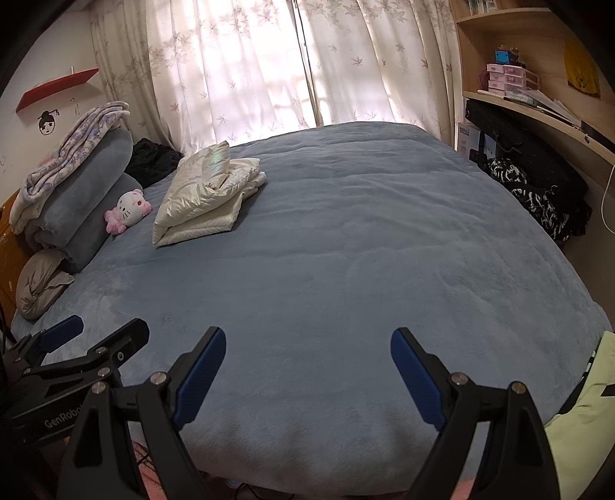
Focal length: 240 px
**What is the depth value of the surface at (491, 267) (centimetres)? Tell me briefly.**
The estimated depth of the surface at (491, 267) from the camera is 32.2 centimetres.

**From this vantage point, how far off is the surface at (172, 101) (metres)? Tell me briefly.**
Measured from the camera, the surface at (172, 101) is 1.078 metres away.

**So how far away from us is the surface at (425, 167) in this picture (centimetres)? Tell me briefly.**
The surface at (425, 167) sits 64.5 centimetres from the camera.

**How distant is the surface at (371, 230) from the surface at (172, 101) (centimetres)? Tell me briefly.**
The 3D distance between the surface at (172, 101) and the surface at (371, 230) comes to 156.0 centimetres.

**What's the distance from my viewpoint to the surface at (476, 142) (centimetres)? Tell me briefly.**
From the viewpoint of this photo, the surface at (476, 142) is 91.5 centimetres away.

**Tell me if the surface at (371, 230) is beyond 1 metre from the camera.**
No

